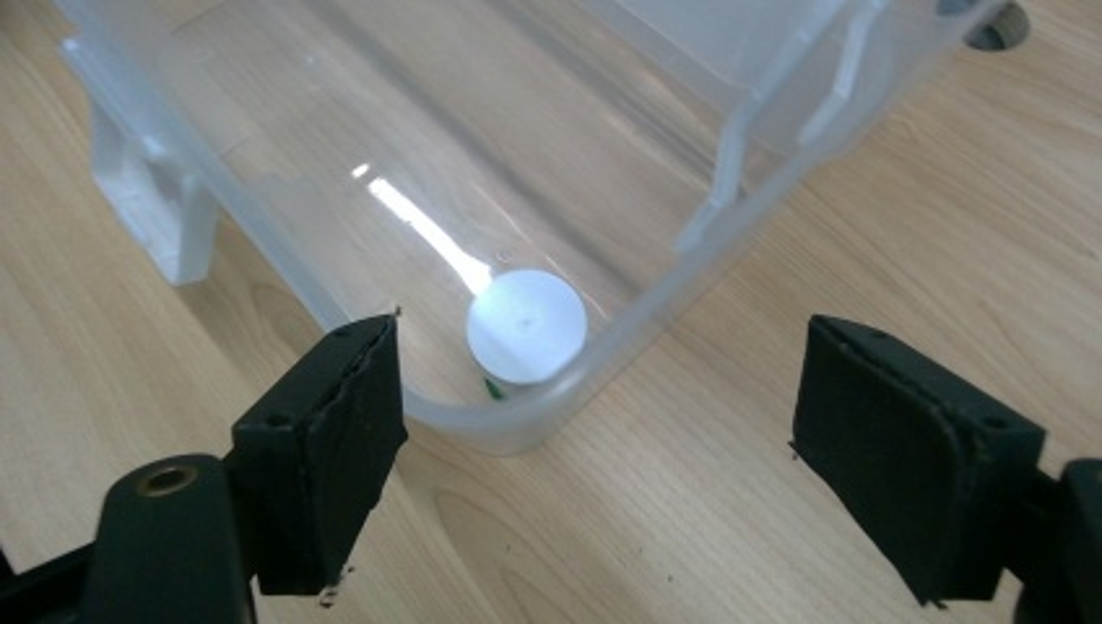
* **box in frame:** true
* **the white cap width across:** 4.0 cm
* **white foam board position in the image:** not in view
